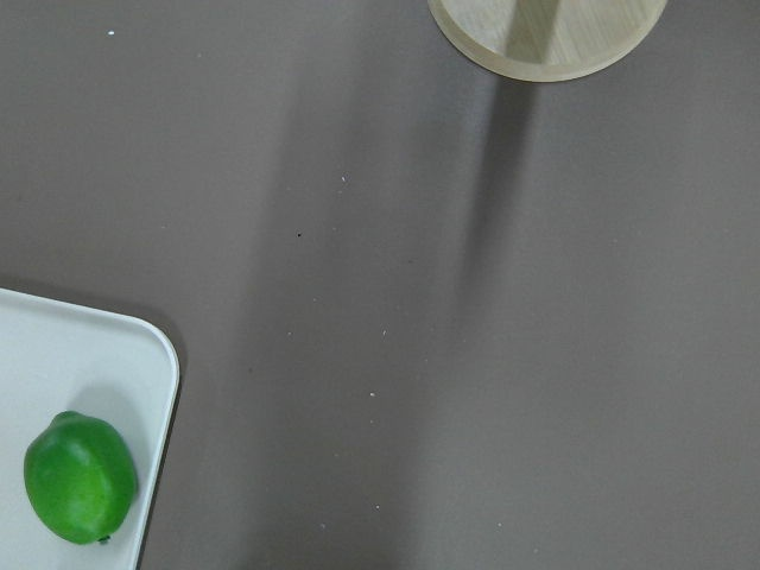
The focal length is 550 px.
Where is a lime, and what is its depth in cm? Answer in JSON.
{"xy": [78, 479], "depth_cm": 28.9}
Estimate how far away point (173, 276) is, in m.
0.340
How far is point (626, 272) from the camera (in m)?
0.320
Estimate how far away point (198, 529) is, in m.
0.328
